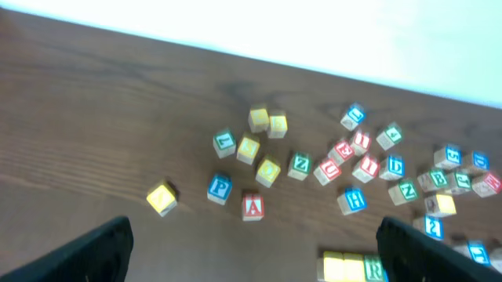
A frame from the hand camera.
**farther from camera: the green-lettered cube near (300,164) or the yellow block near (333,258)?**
green-lettered cube

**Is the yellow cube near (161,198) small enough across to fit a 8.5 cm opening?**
Yes

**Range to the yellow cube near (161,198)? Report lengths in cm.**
36.8

